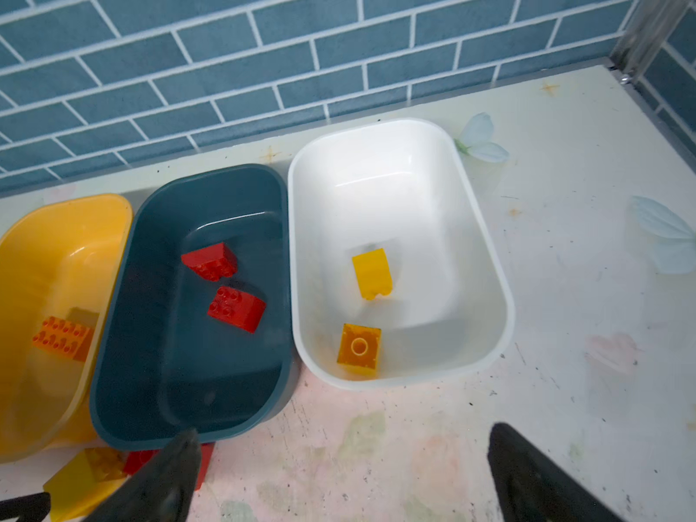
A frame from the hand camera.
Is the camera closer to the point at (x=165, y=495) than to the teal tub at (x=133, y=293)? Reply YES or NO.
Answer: YES
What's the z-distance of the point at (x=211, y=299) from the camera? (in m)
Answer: 0.318 metres
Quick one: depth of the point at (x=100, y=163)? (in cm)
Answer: 48.1 centimetres
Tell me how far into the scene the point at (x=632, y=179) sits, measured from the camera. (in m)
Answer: 0.326 metres
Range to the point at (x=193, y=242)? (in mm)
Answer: 356 millimetres
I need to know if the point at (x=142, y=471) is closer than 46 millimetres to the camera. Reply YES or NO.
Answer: NO
